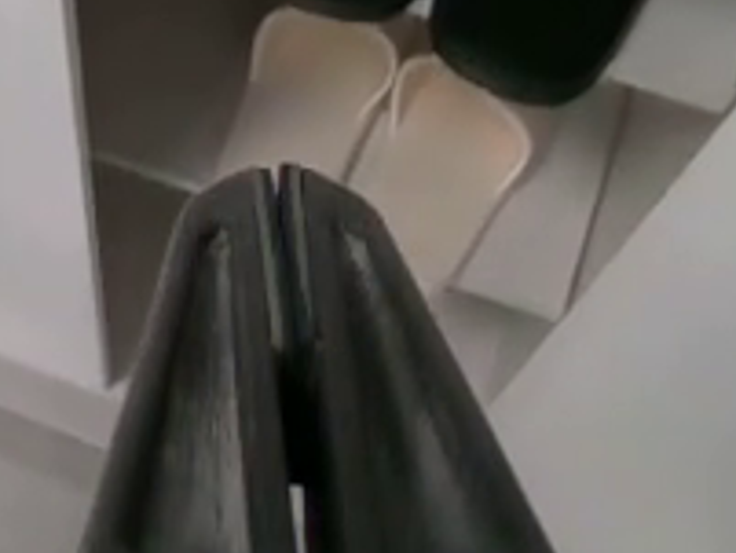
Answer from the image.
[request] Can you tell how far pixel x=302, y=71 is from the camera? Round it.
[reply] 0.79 metres
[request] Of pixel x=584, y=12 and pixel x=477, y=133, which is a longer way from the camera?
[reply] pixel x=477, y=133
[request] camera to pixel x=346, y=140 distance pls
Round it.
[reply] 0.77 metres
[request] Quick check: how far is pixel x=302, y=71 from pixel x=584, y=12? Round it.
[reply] 0.29 metres
